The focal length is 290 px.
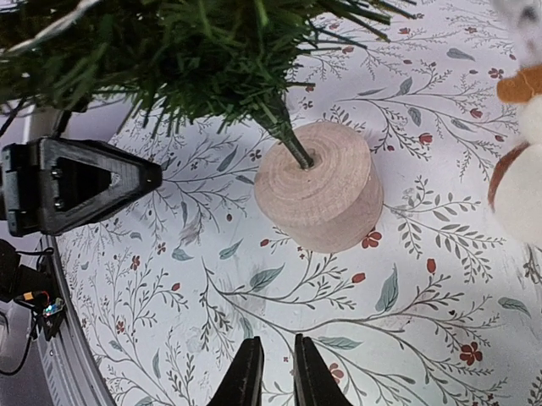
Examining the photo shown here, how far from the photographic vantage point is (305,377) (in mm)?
67

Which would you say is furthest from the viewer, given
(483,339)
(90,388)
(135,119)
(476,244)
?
(135,119)

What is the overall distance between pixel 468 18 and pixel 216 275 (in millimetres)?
396

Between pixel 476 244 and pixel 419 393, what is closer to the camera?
pixel 419 393

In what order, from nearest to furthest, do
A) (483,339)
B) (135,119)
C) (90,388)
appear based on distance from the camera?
(483,339)
(90,388)
(135,119)

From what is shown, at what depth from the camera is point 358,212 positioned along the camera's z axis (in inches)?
6.64

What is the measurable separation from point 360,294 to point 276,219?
0.244ft

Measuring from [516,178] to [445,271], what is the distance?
8.7cm

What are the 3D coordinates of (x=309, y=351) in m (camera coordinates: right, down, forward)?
(0.011, 0.045, 0.078)

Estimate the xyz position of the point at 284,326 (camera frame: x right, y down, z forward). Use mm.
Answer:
(9, 88, 190)

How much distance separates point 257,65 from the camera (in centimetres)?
9.7

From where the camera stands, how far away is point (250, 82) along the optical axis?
10.6 cm

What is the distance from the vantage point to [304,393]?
61mm

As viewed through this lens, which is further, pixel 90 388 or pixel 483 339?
pixel 90 388

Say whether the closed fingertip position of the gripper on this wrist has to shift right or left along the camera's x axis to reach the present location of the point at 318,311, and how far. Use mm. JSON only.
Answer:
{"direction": "right", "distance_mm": 30}

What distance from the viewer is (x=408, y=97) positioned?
0.23 meters

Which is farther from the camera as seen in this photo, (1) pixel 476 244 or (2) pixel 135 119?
(2) pixel 135 119

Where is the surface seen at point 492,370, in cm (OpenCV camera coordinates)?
(12.7, 9.8, 11.2)

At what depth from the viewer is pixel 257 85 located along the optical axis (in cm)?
10.8

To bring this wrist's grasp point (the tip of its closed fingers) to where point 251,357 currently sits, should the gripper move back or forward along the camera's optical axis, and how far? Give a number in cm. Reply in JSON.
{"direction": "back", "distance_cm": 1.7}

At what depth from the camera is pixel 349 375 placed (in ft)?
0.51

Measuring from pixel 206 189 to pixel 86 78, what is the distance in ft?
0.72

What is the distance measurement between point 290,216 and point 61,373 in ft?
1.33

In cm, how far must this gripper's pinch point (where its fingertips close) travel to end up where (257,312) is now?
11.7

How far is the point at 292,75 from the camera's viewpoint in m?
0.33

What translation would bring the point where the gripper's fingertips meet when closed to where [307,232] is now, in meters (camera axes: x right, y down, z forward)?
(0.020, -0.034, 0.081)

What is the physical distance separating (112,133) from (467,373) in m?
0.72
